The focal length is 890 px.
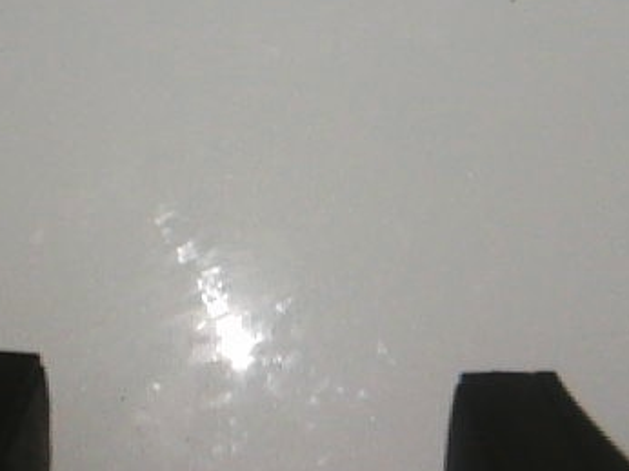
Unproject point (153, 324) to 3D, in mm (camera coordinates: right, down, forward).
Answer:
(-76, 42, 418)

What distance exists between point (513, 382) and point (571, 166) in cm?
39.5

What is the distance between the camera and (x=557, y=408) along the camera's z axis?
0.104m

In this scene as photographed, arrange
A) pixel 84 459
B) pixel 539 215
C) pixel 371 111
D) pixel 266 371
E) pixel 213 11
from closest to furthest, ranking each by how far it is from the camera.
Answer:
pixel 84 459
pixel 266 371
pixel 539 215
pixel 371 111
pixel 213 11

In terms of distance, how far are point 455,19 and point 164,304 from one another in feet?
0.865

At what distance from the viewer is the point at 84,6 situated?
55.4cm

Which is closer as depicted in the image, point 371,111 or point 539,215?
point 539,215

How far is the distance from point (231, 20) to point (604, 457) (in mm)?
486

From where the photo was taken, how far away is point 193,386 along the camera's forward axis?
399mm

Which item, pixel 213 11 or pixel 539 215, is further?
pixel 213 11

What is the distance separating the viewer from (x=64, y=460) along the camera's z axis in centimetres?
37.6

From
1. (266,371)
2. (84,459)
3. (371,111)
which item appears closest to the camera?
(84,459)

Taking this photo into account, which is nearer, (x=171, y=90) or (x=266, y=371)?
(x=266, y=371)

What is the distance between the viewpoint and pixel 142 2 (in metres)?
0.557

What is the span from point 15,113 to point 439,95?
241 millimetres

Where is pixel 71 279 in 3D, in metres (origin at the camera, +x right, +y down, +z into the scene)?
(-0.119, 0.021, 0.431)

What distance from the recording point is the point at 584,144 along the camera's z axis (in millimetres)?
493

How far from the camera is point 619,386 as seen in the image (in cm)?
40.7

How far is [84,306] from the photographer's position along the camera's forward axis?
422 mm

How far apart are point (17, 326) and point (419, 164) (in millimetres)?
223

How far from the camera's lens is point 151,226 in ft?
1.484

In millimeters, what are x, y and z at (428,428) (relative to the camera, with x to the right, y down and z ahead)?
(49, 83, 391)

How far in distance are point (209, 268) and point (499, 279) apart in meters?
0.141
